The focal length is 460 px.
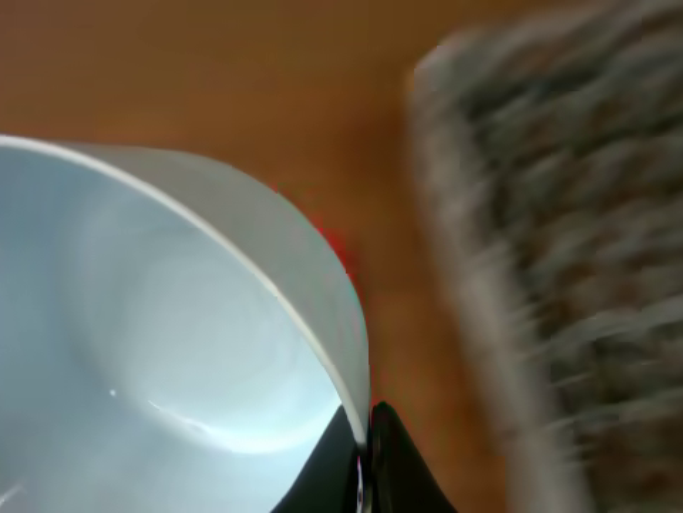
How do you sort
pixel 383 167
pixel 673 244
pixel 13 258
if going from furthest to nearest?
1. pixel 383 167
2. pixel 673 244
3. pixel 13 258

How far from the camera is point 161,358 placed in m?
0.140

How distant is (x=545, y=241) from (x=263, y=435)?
228 millimetres

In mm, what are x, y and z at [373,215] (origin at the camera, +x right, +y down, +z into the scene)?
(24, -30, 339)

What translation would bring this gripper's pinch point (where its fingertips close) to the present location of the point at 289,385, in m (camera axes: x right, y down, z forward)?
(-0.020, 0.003, 0.041)

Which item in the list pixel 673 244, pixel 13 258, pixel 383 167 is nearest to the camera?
pixel 13 258

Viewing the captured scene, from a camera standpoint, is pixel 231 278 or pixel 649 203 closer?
pixel 231 278

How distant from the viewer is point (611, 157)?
30.9cm

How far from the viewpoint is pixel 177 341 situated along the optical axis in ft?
0.452

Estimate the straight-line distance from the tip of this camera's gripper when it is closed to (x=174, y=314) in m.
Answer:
0.069

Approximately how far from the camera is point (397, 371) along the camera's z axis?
1.019 feet

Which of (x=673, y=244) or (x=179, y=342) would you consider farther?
(x=673, y=244)

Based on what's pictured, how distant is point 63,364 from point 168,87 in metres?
0.329

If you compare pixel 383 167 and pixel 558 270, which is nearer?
pixel 558 270

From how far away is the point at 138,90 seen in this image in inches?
16.31

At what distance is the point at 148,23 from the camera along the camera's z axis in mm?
378

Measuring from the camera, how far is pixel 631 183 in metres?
0.301

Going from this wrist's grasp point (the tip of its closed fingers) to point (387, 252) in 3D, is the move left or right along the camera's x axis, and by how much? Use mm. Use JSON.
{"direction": "right", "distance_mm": 29}

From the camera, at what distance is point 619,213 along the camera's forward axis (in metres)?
0.294

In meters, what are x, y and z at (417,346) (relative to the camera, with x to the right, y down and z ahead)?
(0.052, 0.061, 0.310)

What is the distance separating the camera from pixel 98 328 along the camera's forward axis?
13.8 cm

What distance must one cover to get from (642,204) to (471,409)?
0.176m

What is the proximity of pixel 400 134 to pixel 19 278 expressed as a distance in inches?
10.94

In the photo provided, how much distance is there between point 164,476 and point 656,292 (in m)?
0.285

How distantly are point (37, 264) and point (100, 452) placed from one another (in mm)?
56

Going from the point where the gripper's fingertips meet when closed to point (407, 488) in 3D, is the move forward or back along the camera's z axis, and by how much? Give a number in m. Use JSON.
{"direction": "back", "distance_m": 0.035}

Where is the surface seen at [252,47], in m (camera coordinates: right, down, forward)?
(-0.076, -0.180, 0.401)
